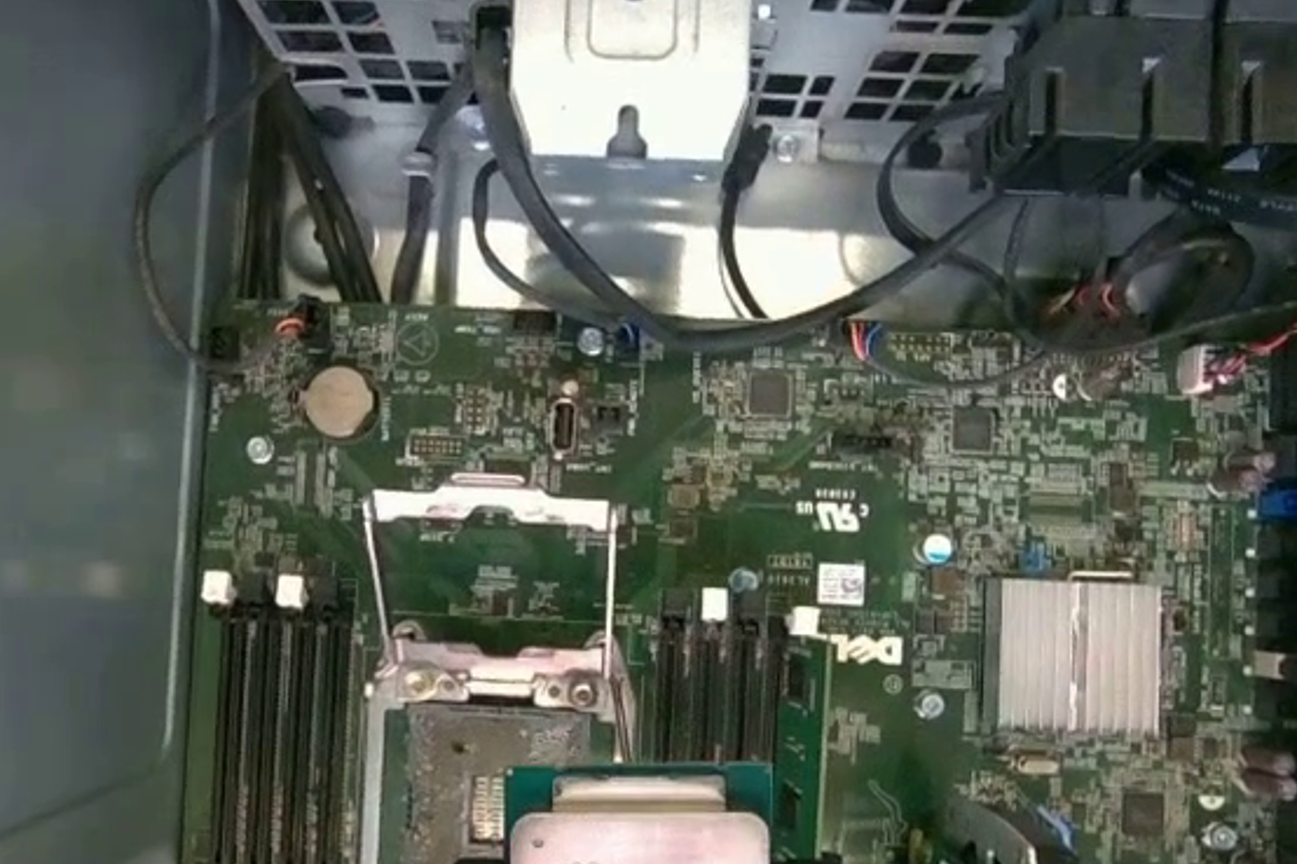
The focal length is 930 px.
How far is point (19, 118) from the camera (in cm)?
17.9
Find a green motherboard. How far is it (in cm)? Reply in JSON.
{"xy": [853, 567], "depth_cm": 26.3}
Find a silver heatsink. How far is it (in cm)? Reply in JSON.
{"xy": [1071, 645], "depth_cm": 25.0}
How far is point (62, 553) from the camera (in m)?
0.20
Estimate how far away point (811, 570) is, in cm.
26.4
